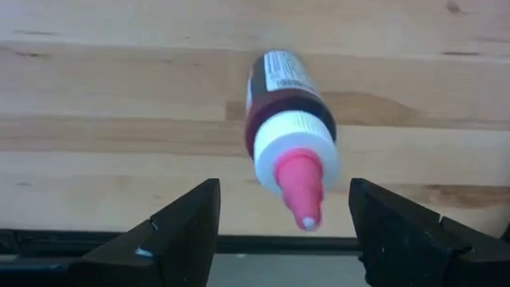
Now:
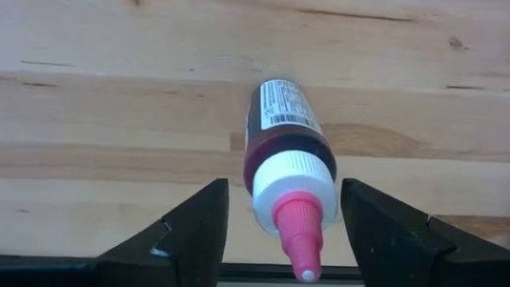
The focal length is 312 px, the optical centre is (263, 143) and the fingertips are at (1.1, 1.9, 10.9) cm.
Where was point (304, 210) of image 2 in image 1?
[305, 165]
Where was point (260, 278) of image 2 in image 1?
[259, 250]
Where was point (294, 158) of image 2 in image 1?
[296, 117]
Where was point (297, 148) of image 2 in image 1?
[300, 108]
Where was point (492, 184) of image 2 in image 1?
[488, 153]
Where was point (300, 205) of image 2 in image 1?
[301, 161]
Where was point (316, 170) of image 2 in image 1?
[317, 129]
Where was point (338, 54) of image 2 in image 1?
[335, 20]
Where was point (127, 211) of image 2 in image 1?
[127, 183]
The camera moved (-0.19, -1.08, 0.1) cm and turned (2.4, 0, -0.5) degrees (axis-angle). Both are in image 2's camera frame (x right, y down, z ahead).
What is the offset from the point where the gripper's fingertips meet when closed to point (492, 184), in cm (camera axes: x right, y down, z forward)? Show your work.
Same point in image 1: (488, 153)
Lens distortion: small
With the camera's turn undone = (488, 153) rotated by (-2.4, 0, 0.5) degrees = (488, 168)
Parallax in y = 168 - 184 = -16 px
Pixels from centre = 168 - 143 = 25 px
Depth = (focal length * move down - pixels from centre * move ahead) / parallax = (312 * (-1.08) - 25 * 0.1) / (-16) = (-336.96 - 2.5) / (-16) = -339.46 / (-16) = 21.2 cm
Right of the camera ≈ 15.8 cm
Down from the camera ≈ 2.9 cm
From the fingertips = (right, down, depth) - fingertips = (15.8, 2.9, 21.2) - (1.1, 1.9, 10.9) = (14.7, 1.0, 10.3) cm
Between the fingers? no
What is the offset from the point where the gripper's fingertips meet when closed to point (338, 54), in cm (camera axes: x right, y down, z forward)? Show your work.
Same point in image 1: (335, 20)
Lens distortion: small
With the camera's turn undone = (335, 20) rotated by (-2.4, 0, 0.5) degrees = (335, 35)
Parallax in y = 35 - 54 = -19 px
Pixels from centre = 35 - 143 = -108 px
Depth = (focal length * move down - pixels from centre * move ahead) / parallax = (312 * (-1.08) - (-108) * 0.1) / (-19) = (-336.96 - (-10.8)) / (-19) = -326.16 / (-19) = 17.2 cm
Right of the camera = (x - centre x) * depth / focal length = (338 - 263) * 17.2 / 312 = 4.1 cm
Down from the camera = (y - centre y) * depth / focal length = (54 - 143) * 17.2 / 312 = -4.9 cm
From the fingertips = (right, down, depth) - fingertips = (4.1, -4.9, 17.2) - (1.1, 1.9, 10.9) = (3.0, -6.8, 6.3) cm
Between the fingers? no
